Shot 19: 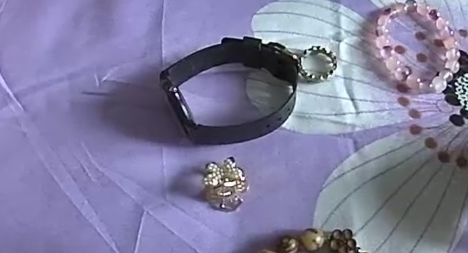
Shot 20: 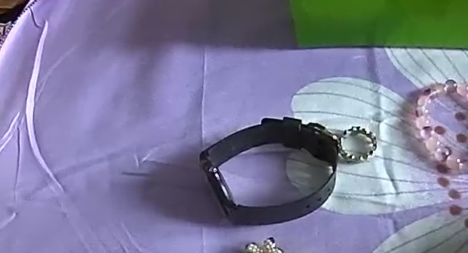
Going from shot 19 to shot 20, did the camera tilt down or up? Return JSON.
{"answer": "up"}
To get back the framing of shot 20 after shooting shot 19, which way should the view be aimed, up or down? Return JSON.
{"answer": "up"}
